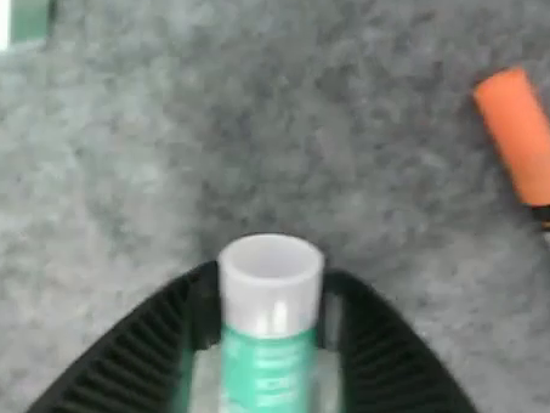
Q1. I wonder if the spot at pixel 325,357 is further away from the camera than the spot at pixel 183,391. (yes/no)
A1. yes

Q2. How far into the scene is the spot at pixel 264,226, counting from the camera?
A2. The spot at pixel 264,226 appears at a camera distance of 0.122 meters.

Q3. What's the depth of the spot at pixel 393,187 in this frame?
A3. Relative to the camera, the spot at pixel 393,187 sits at a depth of 0.117 meters.

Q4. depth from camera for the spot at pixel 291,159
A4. The depth at the spot at pixel 291,159 is 0.116 meters.

